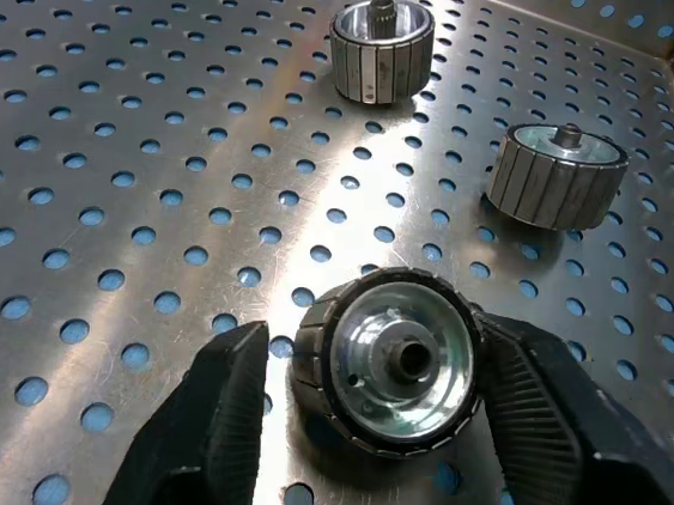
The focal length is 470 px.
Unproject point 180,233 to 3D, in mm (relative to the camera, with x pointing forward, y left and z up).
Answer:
(133, 45, 5)

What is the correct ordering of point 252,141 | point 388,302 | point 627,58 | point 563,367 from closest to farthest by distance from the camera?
point 563,367
point 388,302
point 252,141
point 627,58

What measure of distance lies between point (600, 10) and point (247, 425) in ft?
0.92

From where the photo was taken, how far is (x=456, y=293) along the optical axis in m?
0.10

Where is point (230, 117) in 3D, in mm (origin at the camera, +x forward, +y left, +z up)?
(166, 37, 47)

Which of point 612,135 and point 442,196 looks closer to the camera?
point 442,196

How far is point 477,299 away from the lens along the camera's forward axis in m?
0.14

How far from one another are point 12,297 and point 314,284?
0.251 feet

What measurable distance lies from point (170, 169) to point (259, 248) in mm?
40

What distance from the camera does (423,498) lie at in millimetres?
103

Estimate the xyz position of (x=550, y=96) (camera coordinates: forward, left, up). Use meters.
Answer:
(0.219, -0.097, 0.071)

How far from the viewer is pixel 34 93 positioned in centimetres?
15.4

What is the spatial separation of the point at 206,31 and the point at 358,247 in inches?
4.74

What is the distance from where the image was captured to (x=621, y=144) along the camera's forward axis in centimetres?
20.5

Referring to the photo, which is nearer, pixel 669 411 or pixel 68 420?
pixel 68 420

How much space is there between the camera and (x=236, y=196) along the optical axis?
0.478ft

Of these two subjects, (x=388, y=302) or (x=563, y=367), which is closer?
(x=563, y=367)

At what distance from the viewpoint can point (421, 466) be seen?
10.6 centimetres

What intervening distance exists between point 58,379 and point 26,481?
2.2 centimetres

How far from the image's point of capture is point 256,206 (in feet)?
0.48

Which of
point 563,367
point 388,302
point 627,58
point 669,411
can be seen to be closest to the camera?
point 563,367

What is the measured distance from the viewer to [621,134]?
8.18 inches
